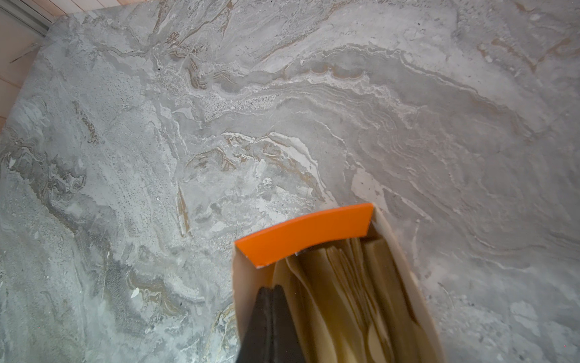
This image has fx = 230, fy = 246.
Query: What distance is the surface at (x=31, y=73) from the camera at (cm)?
Result: 40.9
Query: The surface at (x=302, y=303) to the surface at (x=468, y=65), how far (cm)?
Result: 20.9
Query: Judging by depth only, is the surface at (x=83, y=356) nearer to the viewer than the surface at (x=478, y=8)? Yes or no?
Result: No
Query: I want the depth gap: how far behind the surface at (x=302, y=303) is the surface at (x=466, y=120) (cm)?
Result: 4.9
Query: How far into the scene is the surface at (x=468, y=65), counting from the camera (cm)?
Result: 18.8
Query: Looking at this photo, what's the depth of the surface at (x=325, y=208) (cm)?
Result: 19.6
Query: In three-dimensional space, how far apart are the surface at (x=31, y=73) and the surface at (x=478, y=8) (cm)?
Result: 72.9
